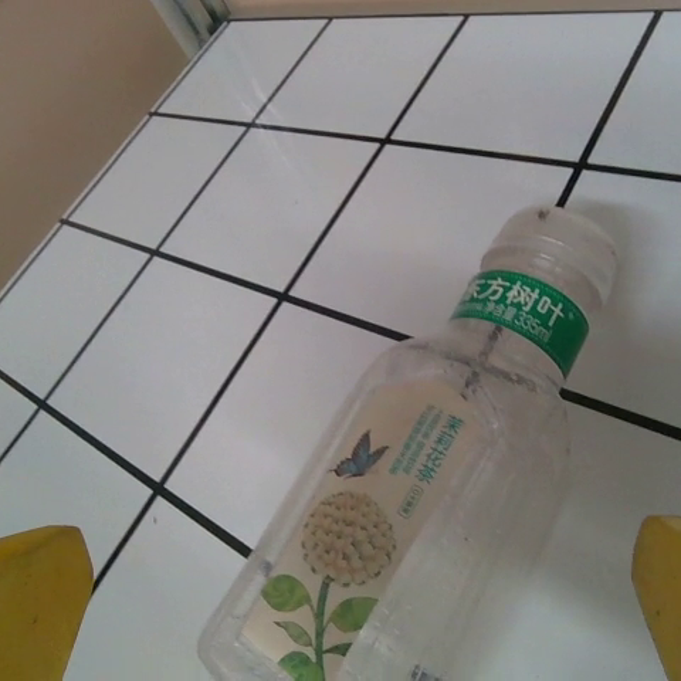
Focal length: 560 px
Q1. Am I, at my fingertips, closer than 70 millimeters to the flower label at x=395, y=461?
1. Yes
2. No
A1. 1.

